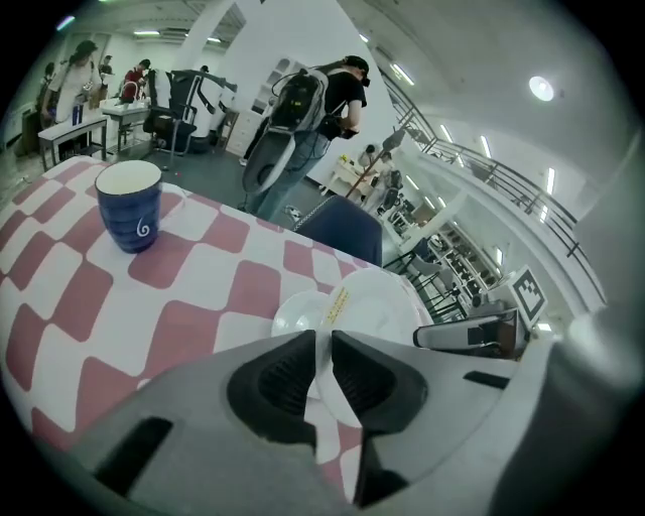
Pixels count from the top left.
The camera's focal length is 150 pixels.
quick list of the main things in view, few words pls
blue cup, white dishes, checkered tablecloth, chairs, people
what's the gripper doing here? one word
grasping
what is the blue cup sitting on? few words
the red and white checkered tablecloth
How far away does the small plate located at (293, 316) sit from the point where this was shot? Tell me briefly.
Looks like 0.198m.
